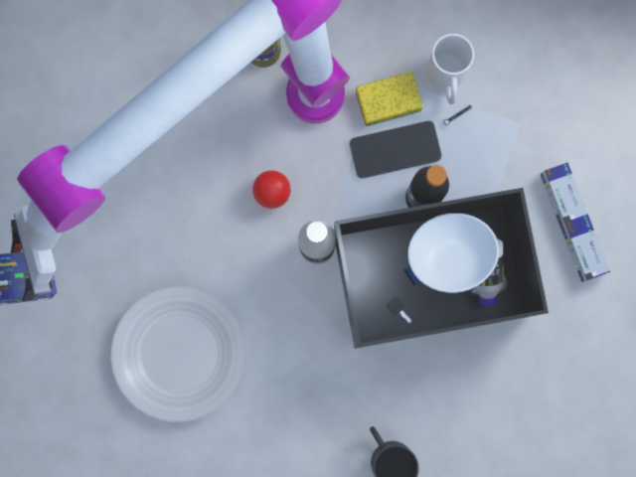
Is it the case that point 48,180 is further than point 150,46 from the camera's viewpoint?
No

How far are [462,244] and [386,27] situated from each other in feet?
1.412

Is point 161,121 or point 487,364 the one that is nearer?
point 161,121

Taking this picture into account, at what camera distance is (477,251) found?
1725mm

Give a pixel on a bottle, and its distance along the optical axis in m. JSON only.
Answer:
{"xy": [317, 241], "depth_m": 1.636}

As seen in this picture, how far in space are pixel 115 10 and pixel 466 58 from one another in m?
0.618

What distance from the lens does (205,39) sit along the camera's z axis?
51.88 inches

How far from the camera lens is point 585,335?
1.848 meters

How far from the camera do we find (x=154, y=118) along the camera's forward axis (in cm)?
133.1

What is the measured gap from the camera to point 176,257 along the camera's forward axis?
1.863 meters

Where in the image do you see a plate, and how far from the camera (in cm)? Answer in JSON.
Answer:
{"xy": [178, 354], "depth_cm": 184.1}

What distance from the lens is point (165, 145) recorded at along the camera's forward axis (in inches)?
74.20

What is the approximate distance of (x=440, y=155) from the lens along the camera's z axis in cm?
187.3

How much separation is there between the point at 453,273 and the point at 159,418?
21.45 inches

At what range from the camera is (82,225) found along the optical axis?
1870 millimetres

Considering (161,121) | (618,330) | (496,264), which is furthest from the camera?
(618,330)

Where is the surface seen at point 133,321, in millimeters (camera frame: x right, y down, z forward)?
(-311, 140, 1836)

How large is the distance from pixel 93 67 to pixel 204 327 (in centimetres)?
49.5

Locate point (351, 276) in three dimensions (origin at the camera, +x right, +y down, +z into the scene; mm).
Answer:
(57, 65, 1856)
